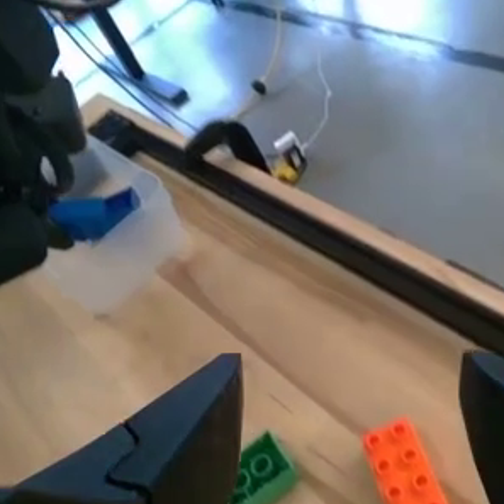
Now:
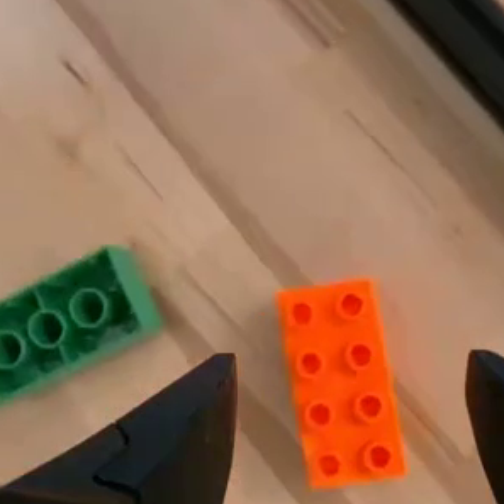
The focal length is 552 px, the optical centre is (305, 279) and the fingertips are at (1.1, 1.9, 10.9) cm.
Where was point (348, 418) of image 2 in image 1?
[410, 491]
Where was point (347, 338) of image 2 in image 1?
[400, 448]
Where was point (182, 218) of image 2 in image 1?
[304, 420]
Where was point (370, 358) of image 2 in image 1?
[415, 456]
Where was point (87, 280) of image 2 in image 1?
[259, 450]
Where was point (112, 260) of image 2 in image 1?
[271, 436]
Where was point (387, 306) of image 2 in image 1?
[420, 431]
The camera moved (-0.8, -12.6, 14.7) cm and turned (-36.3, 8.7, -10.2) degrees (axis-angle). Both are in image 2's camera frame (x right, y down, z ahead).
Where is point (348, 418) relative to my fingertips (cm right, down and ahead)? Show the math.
In image 1: (410, 491)
Lens distortion: small
Without the rotation = (410, 491) rotated by (36.3, -8.7, 10.2) degrees = (314, 136)
Disparity in y = 136 - 418 = -282 px
Pixels from centre = 136 - 279 = -143 px
Depth = (focal length · move down - pixels from centre · move ahead) / disparity = (552 · (-12.6) - (-143) · 14.7) / (-282) = (-6955.2 - (-2102.1)) / (-282) = -4853.1 / (-282) = 17.2 cm
Right of the camera = (x - centre x) · depth / focal length = (348 - 305) · 17.2 / 552 = 1.3 cm
Down from the camera = (y - centre y) · depth / focal length = (418 - 279) · 17.2 / 552 = 4.3 cm
From the fingertips = (right, down, depth) - fingertips = (1.3, 4.3, 17.2) - (1.1, 1.9, 10.9) = (0.2, 2.4, 6.3) cm
Would the fingertips close on that exact spot? no
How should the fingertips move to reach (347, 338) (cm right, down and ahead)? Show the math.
In image 1: (400, 448)
Lens distortion: small
Without the rotation = (400, 448) rotated by (36.3, -8.7, 10.2) degrees = (314, 94)
Disparity in y = 94 - 338 = -244 px
Pixels from centre = 94 - 279 = -185 px
Depth = (focal length · move down - pixels from centre · move ahead) / disparity = (552 · (-12.6) - (-185) · 14.7) / (-244) = (-6955.2 - (-2719.5)) / (-244) = -4235.7 / (-244) = 17.4 cm
Right of the camera = (x - centre x) · depth / focal length = (347 - 305) · 17.4 / 552 = 1.3 cm
Down from the camera = (y - centre y) · depth / focal length = (338 - 279) · 17.4 / 552 = 1.9 cm
From the fingertips = (right, down, depth) - fingertips = (1.3, 1.9, 17.4) - (1.1, 1.9, 10.9) = (0.2, 0.0, 6.5) cm
Would the fingertips close on that exact spot? no
